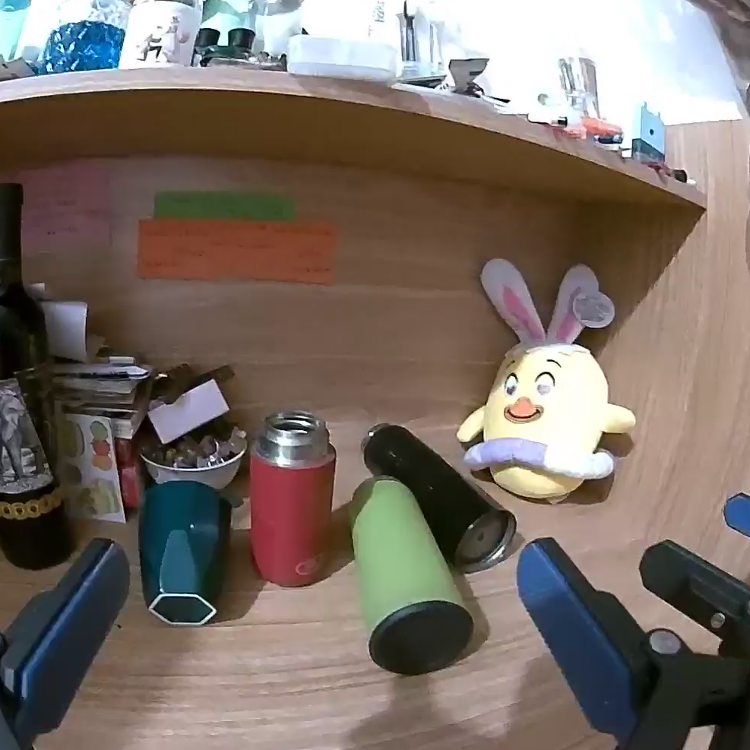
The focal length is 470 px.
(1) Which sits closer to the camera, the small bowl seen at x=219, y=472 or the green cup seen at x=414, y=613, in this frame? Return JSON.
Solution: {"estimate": "green cup"}
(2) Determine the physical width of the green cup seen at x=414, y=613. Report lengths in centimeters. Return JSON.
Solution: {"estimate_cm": 6}
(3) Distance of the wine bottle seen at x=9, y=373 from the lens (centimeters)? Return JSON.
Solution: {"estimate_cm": 27}
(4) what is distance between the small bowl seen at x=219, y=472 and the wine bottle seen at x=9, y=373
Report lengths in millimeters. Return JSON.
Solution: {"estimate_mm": 217}
